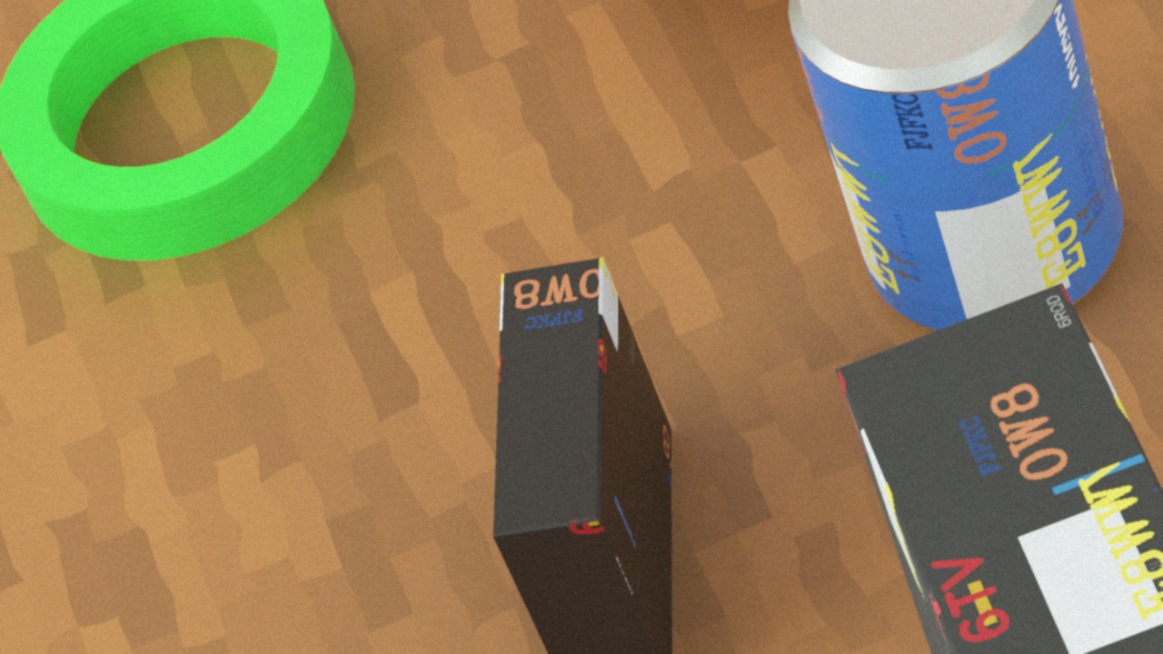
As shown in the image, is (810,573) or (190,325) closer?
(810,573)

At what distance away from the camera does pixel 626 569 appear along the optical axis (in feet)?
3.260

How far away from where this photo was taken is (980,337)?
0.811 m

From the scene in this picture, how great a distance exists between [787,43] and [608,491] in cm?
23.0

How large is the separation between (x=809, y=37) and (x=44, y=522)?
0.909 feet

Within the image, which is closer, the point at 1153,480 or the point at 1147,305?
the point at 1153,480

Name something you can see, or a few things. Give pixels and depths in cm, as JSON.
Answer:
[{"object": "can", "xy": [963, 148], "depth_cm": 101.3}, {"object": "box", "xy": [581, 466], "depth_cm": 98.3}]

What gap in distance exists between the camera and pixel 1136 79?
112.3cm

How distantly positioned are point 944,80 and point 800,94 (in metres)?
0.162

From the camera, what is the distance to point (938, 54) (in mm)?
996

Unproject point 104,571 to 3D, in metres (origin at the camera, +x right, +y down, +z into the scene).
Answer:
(-0.137, 0.070, 1.107)

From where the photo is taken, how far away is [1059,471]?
2.572 feet

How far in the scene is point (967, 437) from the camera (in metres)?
0.796

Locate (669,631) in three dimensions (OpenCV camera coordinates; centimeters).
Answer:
(2.4, 8.2, 103.5)

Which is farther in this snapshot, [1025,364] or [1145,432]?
[1145,432]

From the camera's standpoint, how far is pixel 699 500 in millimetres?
1066

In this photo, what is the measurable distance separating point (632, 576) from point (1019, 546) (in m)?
0.238

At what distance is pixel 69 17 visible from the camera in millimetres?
1225
